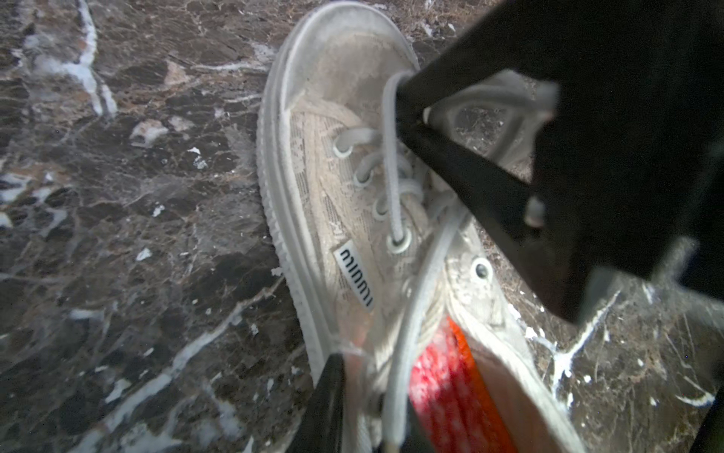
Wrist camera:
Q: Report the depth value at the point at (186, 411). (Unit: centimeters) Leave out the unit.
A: 10.8
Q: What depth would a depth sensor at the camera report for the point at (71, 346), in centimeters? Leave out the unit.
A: 10.1
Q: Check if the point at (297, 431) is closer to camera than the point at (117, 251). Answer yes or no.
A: yes
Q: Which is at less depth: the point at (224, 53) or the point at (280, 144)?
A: point at (280, 144)
